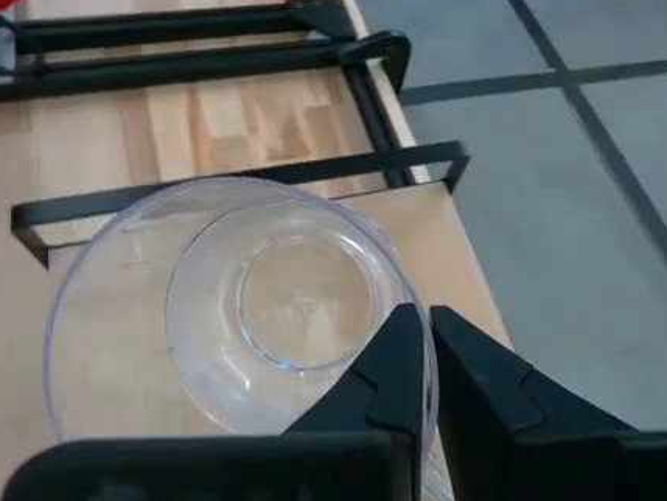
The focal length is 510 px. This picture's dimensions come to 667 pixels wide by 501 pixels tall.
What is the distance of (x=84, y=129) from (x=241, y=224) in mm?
358

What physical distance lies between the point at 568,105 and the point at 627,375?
90.1 cm

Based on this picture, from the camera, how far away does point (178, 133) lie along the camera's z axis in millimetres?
455

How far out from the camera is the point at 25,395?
1.156 ft

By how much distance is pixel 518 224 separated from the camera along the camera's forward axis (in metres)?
1.377

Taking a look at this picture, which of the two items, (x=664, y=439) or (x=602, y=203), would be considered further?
(x=602, y=203)

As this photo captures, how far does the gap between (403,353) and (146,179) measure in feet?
1.296

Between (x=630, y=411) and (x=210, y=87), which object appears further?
(x=630, y=411)

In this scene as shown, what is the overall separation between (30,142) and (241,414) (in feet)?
1.265

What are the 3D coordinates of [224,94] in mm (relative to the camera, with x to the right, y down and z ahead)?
(-99, -144, 477)

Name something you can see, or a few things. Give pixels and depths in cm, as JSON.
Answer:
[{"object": "cup", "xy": [238, 322], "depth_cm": 16.2}]

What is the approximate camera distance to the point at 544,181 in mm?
1457

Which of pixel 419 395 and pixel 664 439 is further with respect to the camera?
pixel 419 395

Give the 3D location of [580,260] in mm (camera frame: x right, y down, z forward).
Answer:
(690, 29, 1345)

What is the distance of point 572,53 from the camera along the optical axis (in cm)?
173.0

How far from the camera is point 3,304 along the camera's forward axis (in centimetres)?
37.8

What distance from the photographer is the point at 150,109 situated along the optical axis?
0.463 metres

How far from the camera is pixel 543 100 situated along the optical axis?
1.609m
